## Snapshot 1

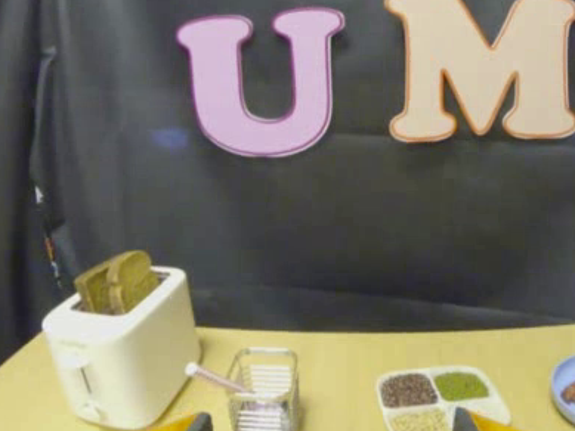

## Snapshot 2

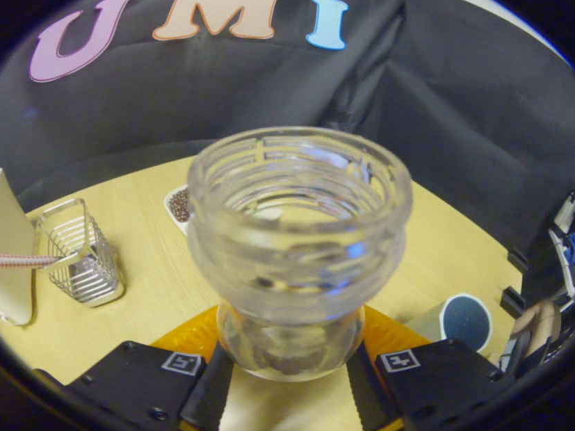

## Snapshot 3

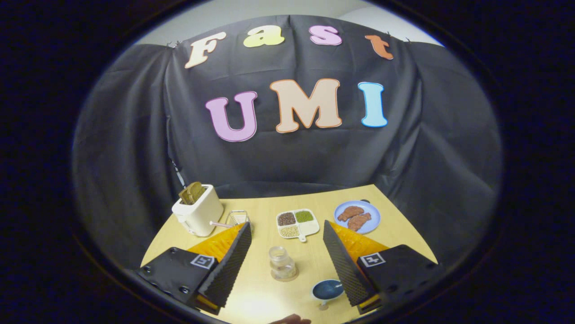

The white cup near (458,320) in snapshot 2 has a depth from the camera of 155 mm.
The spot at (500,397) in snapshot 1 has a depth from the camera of 507 mm.
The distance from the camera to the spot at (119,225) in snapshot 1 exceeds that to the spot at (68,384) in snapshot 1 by 439 mm.
